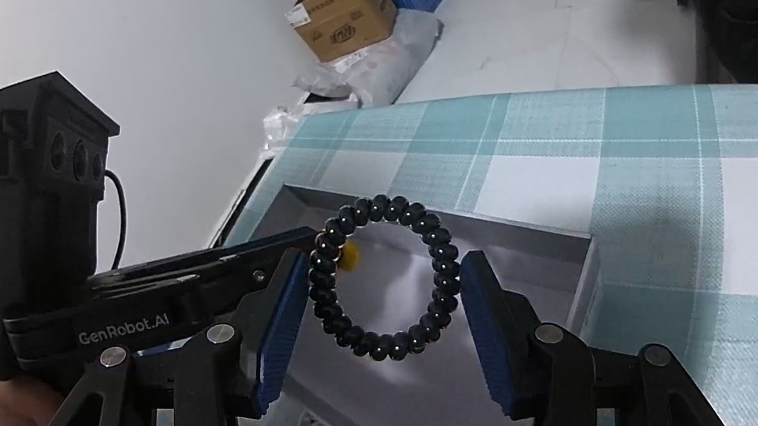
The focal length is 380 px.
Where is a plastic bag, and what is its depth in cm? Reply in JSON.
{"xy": [375, 72], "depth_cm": 104.5}
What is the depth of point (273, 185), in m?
0.353
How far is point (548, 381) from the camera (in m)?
0.061
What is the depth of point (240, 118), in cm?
108.1
